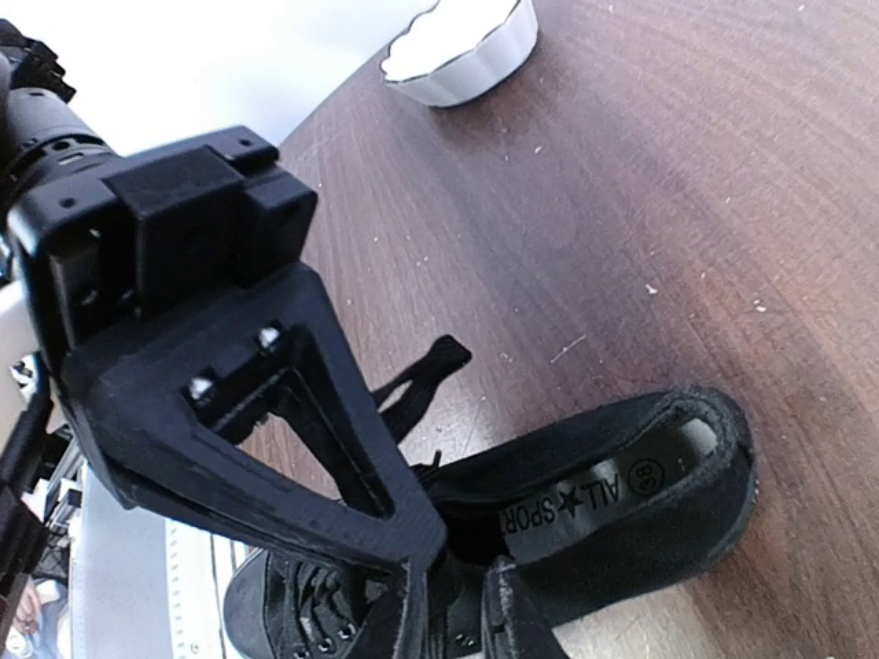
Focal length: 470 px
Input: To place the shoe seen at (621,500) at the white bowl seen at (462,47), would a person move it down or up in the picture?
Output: up
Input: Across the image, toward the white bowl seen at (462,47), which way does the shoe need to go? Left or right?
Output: left
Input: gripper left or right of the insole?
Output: left
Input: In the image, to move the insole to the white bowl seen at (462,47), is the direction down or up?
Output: up
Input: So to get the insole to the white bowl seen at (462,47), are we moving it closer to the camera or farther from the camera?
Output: farther
